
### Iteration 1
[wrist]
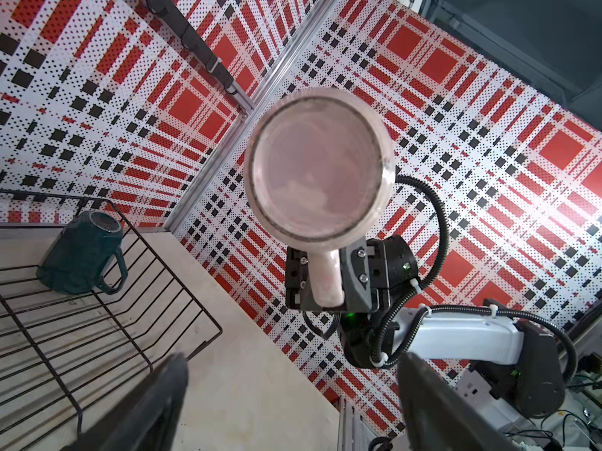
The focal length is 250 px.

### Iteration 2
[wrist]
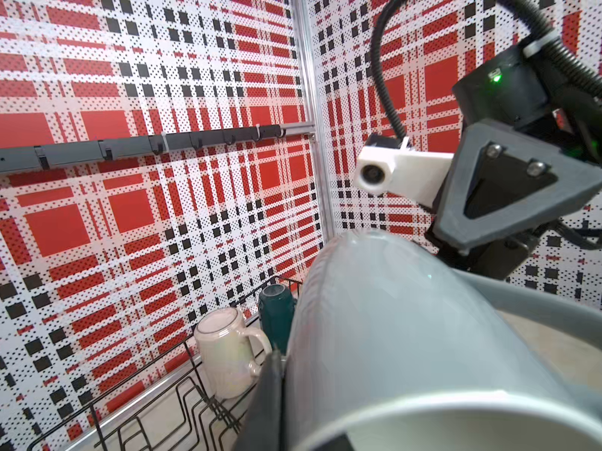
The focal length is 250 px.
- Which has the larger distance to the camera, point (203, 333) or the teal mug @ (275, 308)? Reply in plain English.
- Comparing the teal mug @ (275, 308) and point (203, 333), the more distant object is the teal mug @ (275, 308).
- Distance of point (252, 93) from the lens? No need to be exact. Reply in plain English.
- The estimated depth of point (252, 93) from the camera is 667 millimeters.
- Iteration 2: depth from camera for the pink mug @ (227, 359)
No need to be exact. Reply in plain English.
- The camera is separated from the pink mug @ (227, 359) by 414 millimeters.
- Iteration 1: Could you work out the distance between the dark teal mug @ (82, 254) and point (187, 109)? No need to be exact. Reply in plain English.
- The dark teal mug @ (82, 254) and point (187, 109) are 396 millimeters apart.
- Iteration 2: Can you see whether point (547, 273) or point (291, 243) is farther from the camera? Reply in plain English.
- Depth comparison of point (547, 273) and point (291, 243): the farther is point (291, 243).
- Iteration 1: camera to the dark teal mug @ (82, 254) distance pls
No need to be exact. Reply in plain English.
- The depth at the dark teal mug @ (82, 254) is 372 millimeters.
